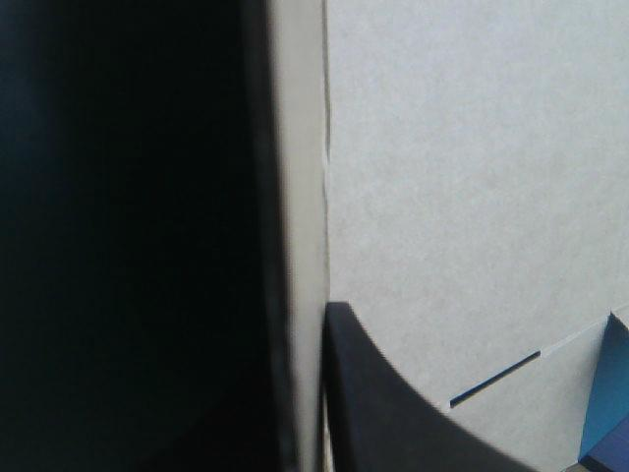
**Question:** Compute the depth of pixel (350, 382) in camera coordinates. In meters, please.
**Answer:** 0.081

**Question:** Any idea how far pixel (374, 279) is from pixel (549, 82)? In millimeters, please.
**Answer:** 99

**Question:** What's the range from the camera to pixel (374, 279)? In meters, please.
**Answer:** 0.161

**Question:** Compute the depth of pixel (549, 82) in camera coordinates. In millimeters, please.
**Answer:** 181

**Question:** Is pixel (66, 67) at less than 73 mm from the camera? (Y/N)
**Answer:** N

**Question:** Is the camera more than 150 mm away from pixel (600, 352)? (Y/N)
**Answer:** Y

